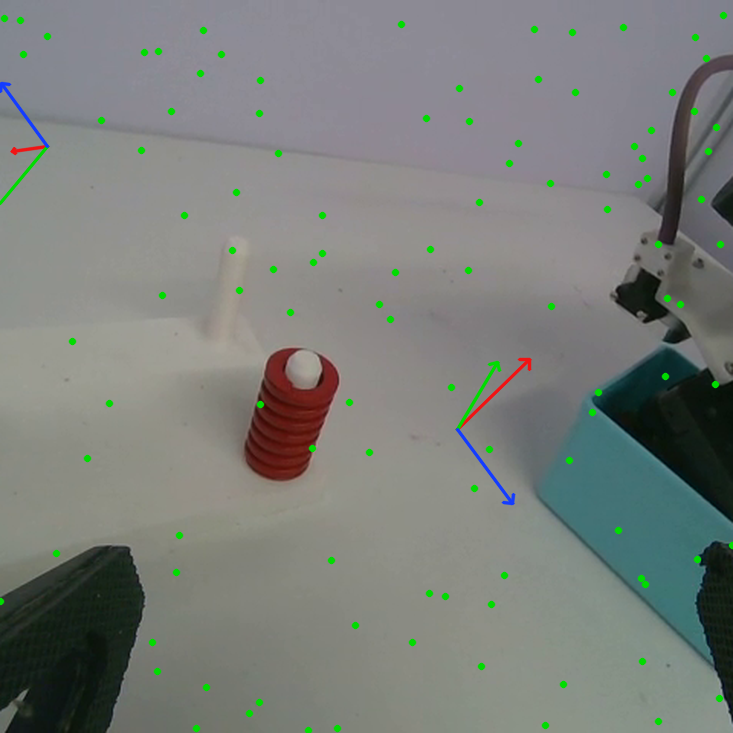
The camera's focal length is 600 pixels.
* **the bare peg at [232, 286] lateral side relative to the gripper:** left
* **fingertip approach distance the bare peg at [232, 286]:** 20.6 centimeters
